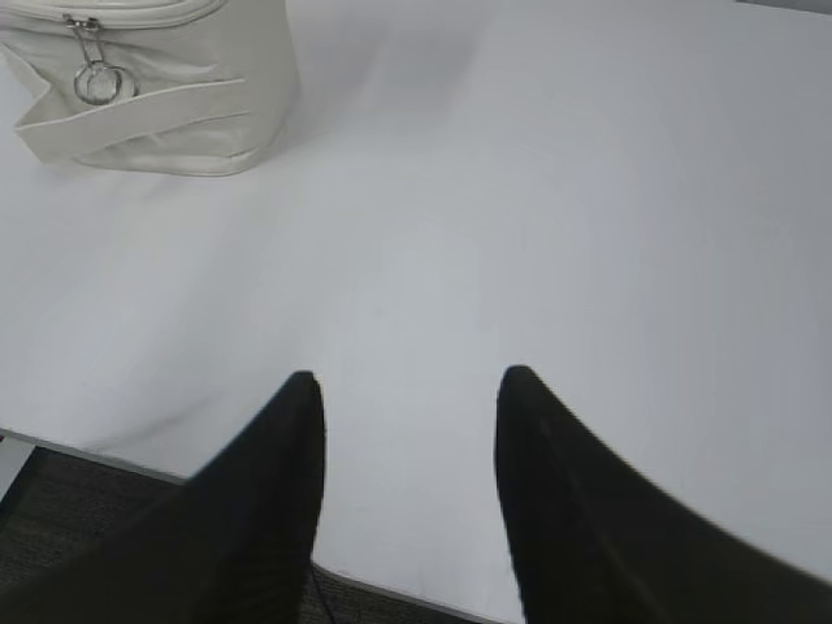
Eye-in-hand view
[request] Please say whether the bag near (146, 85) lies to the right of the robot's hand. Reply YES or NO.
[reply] NO
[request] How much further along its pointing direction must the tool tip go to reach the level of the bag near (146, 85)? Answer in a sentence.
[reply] Along where the gripper points, the separation between its tips and the bag near (146, 85) is 0.329m.
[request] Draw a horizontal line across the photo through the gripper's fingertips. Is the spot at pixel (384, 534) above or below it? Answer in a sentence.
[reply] The spot at pixel (384, 534) appears below the gripper's fingertips in the photo.
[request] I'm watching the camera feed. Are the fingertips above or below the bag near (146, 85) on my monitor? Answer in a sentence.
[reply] In the picture, the fingertips are below the bag near (146, 85).
